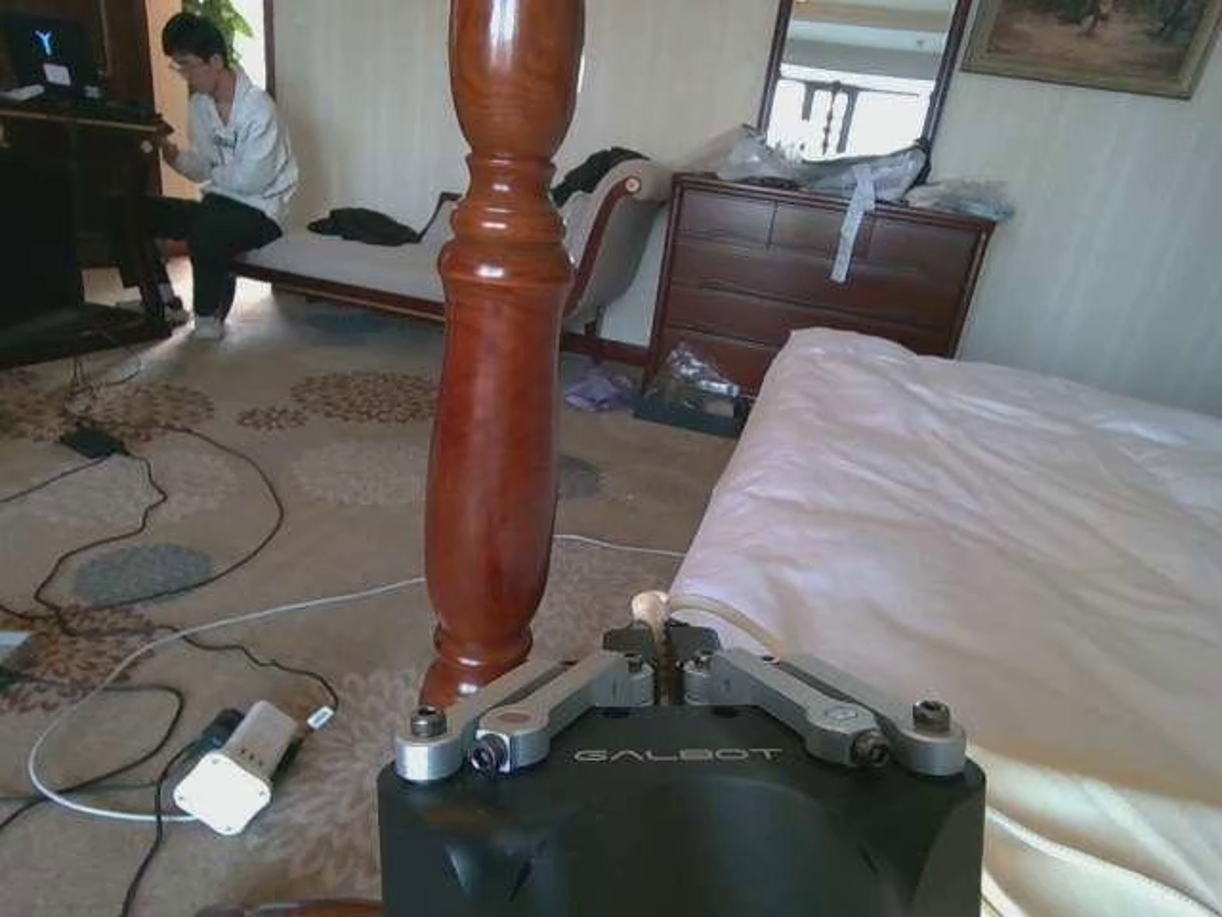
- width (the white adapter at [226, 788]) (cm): 8.8
